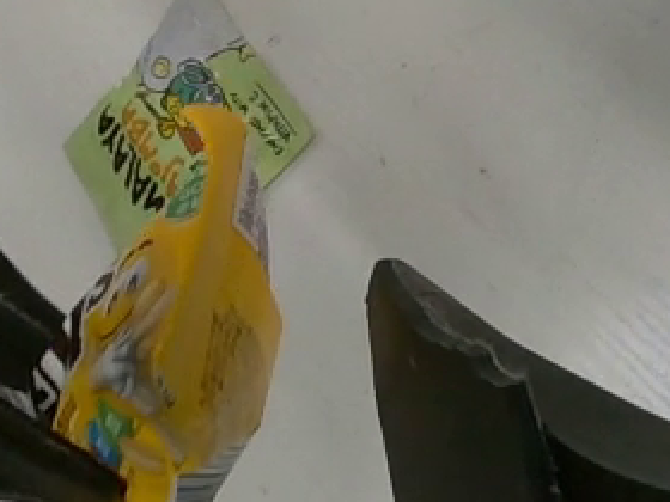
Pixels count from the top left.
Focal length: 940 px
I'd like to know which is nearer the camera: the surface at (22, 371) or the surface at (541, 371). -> The surface at (541, 371).
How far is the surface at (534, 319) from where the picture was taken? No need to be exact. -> About 31 cm.
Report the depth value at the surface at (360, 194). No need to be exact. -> About 34 cm.
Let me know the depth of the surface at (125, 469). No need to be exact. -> About 18 cm.
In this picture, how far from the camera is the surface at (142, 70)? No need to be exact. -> About 39 cm.
